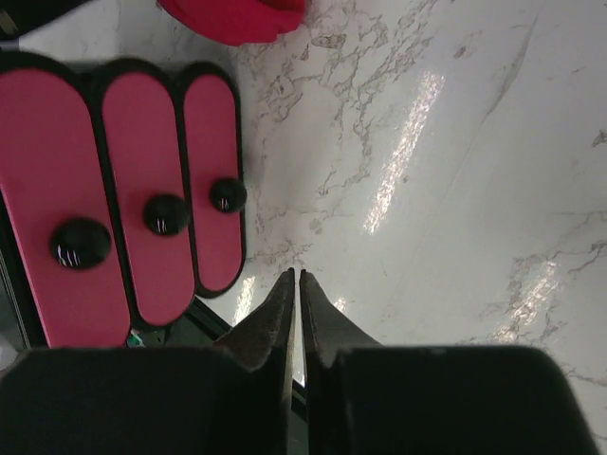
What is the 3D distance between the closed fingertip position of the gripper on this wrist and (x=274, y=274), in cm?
19.7

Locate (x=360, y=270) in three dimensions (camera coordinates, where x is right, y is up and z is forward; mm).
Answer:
(46, -33, 288)

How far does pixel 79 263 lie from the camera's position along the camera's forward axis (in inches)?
8.03

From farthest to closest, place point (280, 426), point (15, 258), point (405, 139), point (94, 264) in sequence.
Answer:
point (405, 139) > point (94, 264) > point (15, 258) > point (280, 426)

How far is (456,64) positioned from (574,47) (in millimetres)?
54

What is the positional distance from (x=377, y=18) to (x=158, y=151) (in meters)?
0.160

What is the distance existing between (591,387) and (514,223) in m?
0.108

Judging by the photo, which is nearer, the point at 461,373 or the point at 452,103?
the point at 461,373

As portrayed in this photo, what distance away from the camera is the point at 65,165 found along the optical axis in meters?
0.194

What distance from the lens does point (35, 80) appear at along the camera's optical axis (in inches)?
6.98

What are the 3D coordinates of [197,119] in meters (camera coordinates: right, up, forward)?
(-0.073, 0.076, 0.261)

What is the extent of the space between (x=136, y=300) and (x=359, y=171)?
0.592 ft

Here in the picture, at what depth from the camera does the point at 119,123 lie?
215 mm

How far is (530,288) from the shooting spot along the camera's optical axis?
0.221 metres

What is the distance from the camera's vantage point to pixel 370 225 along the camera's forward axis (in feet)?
0.889

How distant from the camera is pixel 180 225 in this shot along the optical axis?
0.252 meters

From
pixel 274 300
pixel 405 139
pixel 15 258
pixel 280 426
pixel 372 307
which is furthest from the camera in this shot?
pixel 372 307

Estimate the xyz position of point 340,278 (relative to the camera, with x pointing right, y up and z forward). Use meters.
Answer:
(0.031, -0.040, 0.302)

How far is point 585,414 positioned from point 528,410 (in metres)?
0.265

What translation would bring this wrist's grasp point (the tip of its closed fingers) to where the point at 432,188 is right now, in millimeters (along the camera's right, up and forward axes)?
(85, 46, 88)

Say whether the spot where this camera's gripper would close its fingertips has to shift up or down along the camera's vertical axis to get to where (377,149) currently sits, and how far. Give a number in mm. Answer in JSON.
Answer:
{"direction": "up", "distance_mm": 74}

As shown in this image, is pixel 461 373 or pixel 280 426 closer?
pixel 461 373

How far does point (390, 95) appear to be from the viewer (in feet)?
0.771

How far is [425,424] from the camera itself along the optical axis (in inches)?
1.17

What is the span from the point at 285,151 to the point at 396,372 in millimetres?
274

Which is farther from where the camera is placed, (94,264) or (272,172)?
(272,172)

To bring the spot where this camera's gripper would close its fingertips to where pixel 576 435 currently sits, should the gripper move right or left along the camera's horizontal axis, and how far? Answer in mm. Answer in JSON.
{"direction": "right", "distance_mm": 24}
